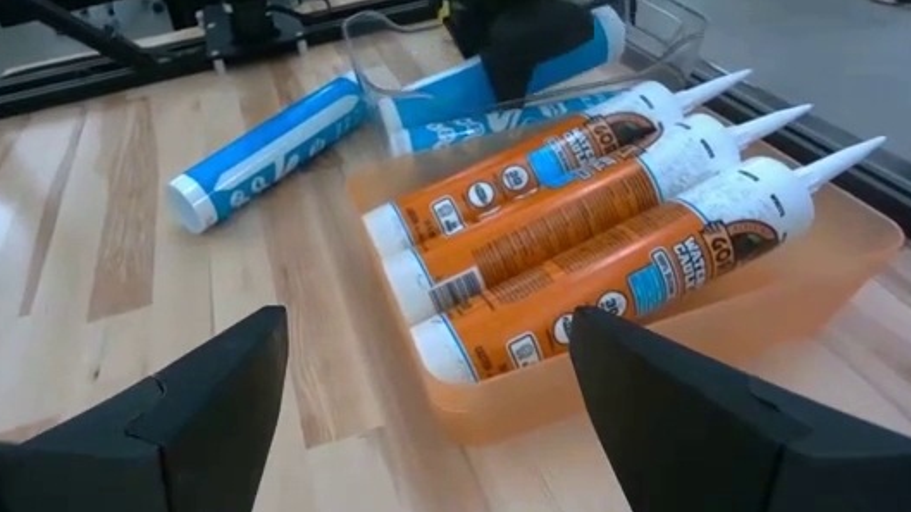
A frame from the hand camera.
- the orange tray seen at 774,302 approach depth from the jaw tips: 0.13 m.
- estimated depth of the Gorilla sealant tube seen at 743,211: 0.28 m.
- the Gorilla sealant tube seen at 743,211 sideways distance from gripper: 0.17 m right.
- the orange tray seen at 774,302 left-right offset from the jaws: 0.18 m right.
